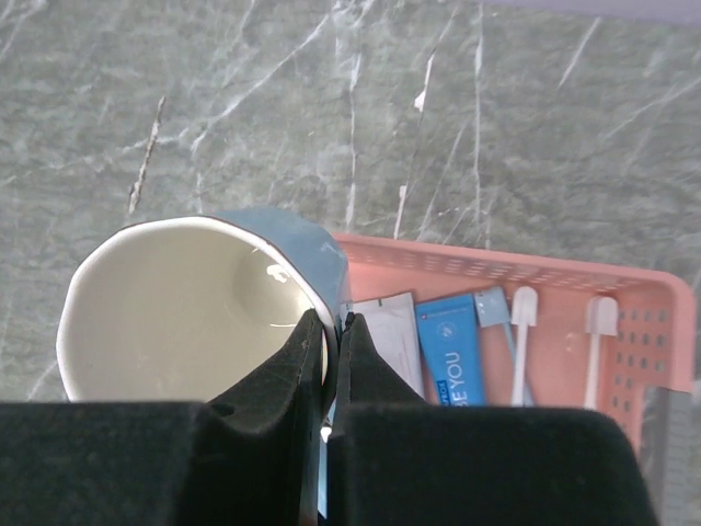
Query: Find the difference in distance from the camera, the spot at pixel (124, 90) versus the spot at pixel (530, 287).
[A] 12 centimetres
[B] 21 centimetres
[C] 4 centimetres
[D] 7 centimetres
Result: D
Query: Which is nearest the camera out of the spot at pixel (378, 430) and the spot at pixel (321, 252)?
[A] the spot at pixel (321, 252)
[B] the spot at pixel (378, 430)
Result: B
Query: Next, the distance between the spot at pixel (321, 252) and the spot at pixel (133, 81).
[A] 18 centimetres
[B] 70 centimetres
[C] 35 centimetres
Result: C
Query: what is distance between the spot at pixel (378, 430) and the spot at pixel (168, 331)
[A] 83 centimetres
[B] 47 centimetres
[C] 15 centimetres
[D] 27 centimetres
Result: C
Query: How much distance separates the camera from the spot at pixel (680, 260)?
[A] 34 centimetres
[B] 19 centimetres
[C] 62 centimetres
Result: A
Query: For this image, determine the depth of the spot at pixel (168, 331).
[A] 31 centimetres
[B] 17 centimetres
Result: B
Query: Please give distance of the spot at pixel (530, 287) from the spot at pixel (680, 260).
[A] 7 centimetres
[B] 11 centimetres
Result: B
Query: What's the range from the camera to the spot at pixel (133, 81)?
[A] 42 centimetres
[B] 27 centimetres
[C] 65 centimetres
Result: A
